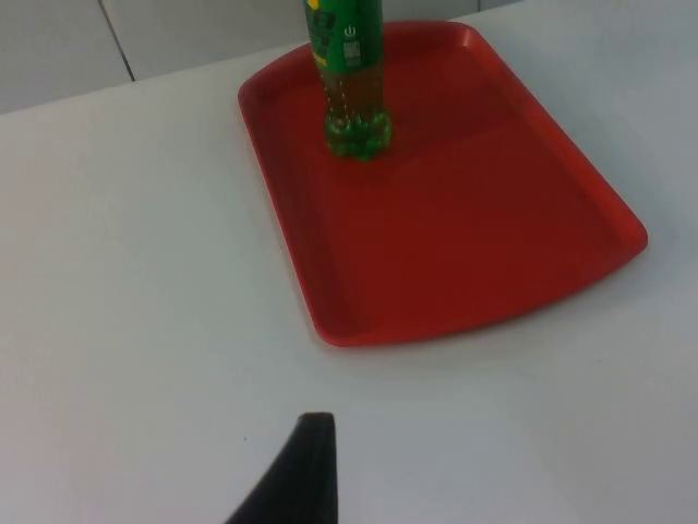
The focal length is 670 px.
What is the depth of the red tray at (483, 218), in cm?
58.2
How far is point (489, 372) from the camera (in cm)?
45.3
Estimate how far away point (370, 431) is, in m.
0.434
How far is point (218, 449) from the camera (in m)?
0.436
